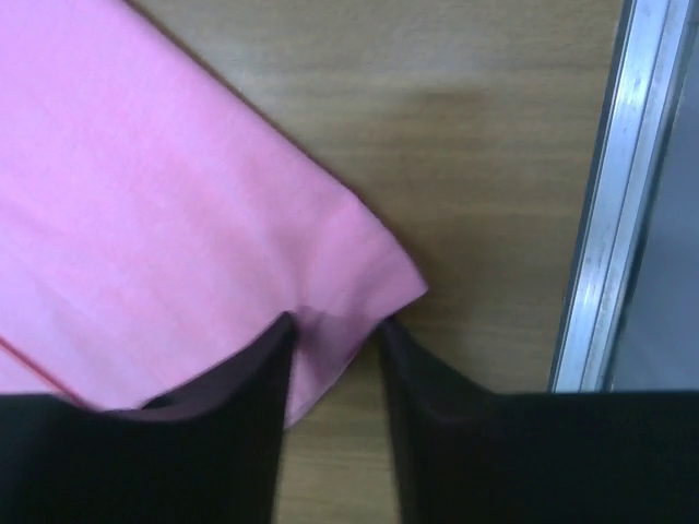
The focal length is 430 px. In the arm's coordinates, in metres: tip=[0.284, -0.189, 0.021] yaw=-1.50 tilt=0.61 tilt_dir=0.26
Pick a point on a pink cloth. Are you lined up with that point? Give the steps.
Pink cloth: at (166, 224)
Going straight down, the gripper lands at: (336, 320)
Error right in the image ≈ -0.062 m
Error up in the image ≈ 0.031 m
Image right, in the arm's axes = (cos(yaw), sin(yaw)) = (cos(-1.50), sin(-1.50)) = (0.071, -0.997)
Image up, in the arm's axes = (-sin(yaw), cos(yaw)) = (0.997, 0.071)
Move = error right * image right + error up * image up = -0.062 * (0.071, -0.997) + 0.031 * (0.997, 0.071) = (0.027, 0.064) m
New position = tip + move = (0.284, -0.189) + (0.027, 0.064) = (0.311, -0.125) m
Length of the move = sqrt(0.027^2 + 0.064^2) = 0.069 m
Lined up (within 0.02 m)? 0.069 >= 0.02, so no
